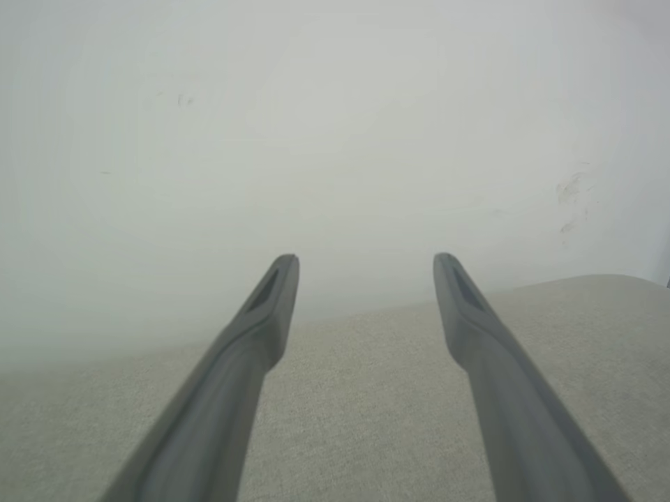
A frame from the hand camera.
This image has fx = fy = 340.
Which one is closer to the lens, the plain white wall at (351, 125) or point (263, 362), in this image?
Point (263, 362) is nearer.
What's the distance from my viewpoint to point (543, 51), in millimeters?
546 mm from the camera.
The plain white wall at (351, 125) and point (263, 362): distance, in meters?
That's roughly 0.491 m.
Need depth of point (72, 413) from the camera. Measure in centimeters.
Around 30.0 cm.
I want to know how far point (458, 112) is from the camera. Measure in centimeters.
I'd estimate 55.3 cm.
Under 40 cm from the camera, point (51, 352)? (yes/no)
no
